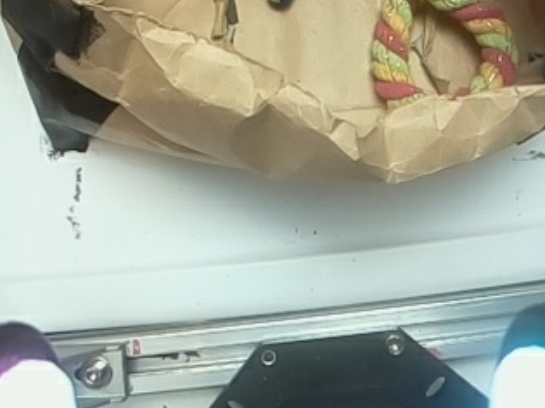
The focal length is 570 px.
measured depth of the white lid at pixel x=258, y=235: 29.6 cm.
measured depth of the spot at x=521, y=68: 27.1 cm.
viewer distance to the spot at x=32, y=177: 29.8 cm.
